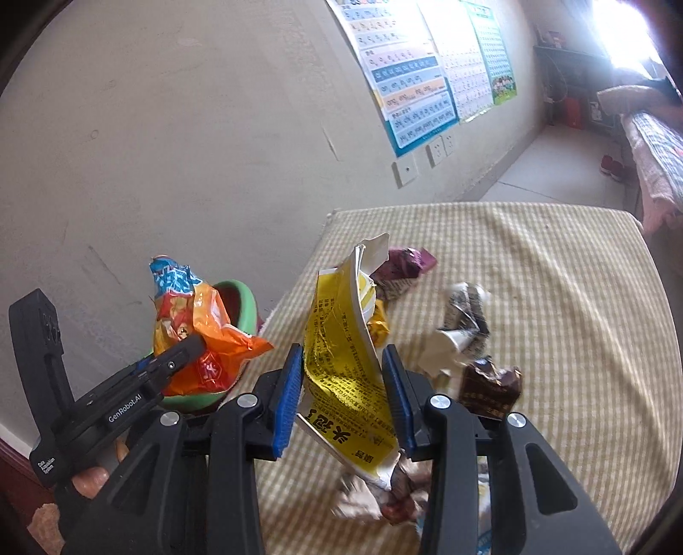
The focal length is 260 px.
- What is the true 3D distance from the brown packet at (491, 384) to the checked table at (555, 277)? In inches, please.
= 6.5
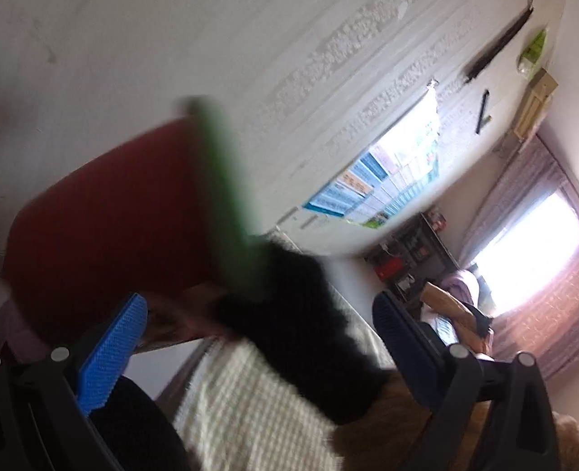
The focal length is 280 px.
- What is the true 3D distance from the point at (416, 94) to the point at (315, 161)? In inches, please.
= 14.8
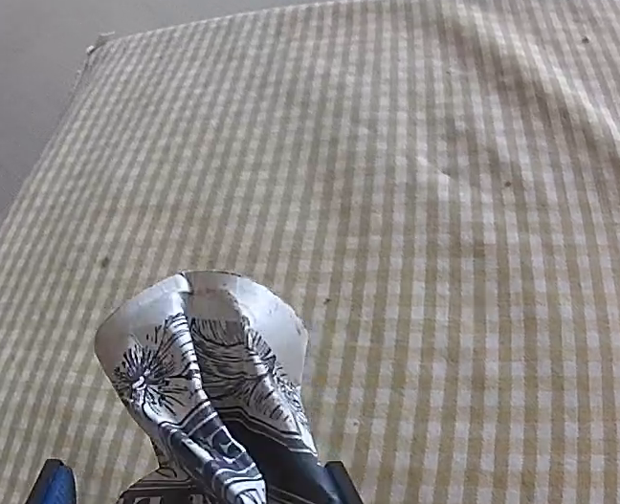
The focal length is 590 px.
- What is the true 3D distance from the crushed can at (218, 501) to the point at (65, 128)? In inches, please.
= 14.3
